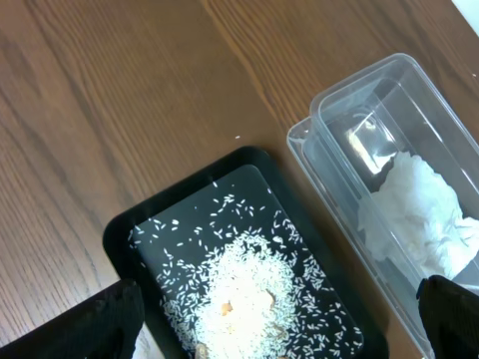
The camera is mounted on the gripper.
The gripper's remaining advance to be level with the black tray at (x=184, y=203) is 25 cm.
The off-center distance of the black tray from the gripper centerline is 11 cm left.
